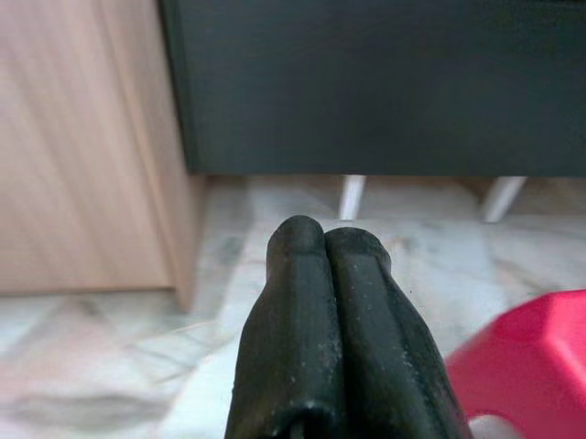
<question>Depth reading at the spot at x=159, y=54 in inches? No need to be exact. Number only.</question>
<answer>20</answer>
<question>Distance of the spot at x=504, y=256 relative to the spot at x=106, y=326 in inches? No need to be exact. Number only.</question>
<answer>35</answer>
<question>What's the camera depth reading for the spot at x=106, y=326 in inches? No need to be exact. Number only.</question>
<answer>27</answer>
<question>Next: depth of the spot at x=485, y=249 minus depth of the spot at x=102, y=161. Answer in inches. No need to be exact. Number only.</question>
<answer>17</answer>
